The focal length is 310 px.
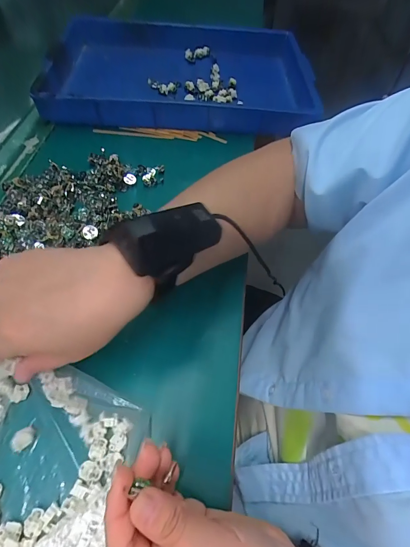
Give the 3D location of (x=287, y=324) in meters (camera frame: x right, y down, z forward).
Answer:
(0.091, 0.056, 0.348)

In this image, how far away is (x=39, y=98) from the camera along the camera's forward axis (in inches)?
16.83

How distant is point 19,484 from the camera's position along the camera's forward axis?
23.5 cm

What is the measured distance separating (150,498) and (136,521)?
12 millimetres

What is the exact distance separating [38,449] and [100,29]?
67.9cm

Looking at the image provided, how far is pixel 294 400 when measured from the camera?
0.896ft

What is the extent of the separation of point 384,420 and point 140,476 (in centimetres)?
15.4

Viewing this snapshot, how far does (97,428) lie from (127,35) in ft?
2.204

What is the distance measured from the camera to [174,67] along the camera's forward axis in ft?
1.964

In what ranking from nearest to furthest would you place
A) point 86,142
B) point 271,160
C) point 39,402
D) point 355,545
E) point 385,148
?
point 355,545, point 385,148, point 39,402, point 271,160, point 86,142

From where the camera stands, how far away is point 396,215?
21.8cm

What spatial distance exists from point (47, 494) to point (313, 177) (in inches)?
12.78

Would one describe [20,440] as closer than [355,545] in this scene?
No

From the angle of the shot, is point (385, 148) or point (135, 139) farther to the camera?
point (135, 139)

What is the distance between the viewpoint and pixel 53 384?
265 millimetres

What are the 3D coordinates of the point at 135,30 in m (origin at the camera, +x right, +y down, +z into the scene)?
(-0.128, -0.453, 0.584)

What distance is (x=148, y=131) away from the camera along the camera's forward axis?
18.51 inches

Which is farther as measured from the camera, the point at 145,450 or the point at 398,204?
the point at 398,204

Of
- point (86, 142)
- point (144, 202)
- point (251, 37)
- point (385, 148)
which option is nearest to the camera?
point (385, 148)

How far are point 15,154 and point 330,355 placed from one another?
0.465 meters

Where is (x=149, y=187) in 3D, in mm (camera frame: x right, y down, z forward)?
(-72, -111, 408)

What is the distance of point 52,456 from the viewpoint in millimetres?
246

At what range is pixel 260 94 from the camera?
53.9 cm
